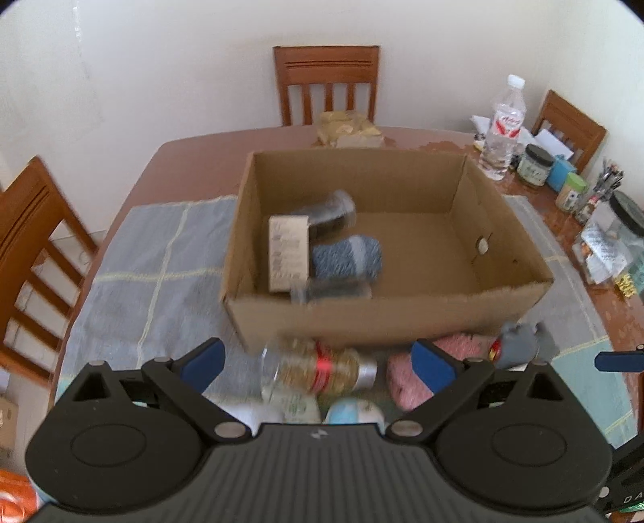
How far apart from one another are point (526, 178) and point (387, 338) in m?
0.521

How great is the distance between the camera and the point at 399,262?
36.3 cm

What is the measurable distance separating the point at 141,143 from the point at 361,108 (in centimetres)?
93.0

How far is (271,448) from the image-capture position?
53 millimetres

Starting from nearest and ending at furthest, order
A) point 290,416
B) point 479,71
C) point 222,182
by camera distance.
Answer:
point 290,416 → point 222,182 → point 479,71

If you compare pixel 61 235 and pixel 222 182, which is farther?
pixel 61 235

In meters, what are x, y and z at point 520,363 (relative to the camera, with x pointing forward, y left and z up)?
(0.212, -0.178, -0.082)

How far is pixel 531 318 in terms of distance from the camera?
30.7cm

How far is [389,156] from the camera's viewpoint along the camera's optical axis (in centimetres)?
34.8

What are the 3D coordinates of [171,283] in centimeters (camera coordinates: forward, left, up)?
(33.6, 17.9, -1.5)

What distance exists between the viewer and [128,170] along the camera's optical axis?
112.5 centimetres

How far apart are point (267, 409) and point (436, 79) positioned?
49.95 inches

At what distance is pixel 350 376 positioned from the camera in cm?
23.2

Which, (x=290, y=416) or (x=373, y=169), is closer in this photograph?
(x=290, y=416)

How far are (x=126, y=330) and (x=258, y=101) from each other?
3.306 feet

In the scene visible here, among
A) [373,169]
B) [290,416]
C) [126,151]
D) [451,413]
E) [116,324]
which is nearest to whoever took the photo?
[451,413]

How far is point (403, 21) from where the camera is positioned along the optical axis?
0.779m

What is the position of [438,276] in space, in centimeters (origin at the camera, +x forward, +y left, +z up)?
(34.9, -14.7, -0.8)

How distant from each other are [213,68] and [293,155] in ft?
2.867

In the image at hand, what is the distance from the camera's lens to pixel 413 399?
8.38 inches

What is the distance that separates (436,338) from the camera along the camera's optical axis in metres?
0.259

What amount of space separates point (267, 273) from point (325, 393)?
6.47 inches
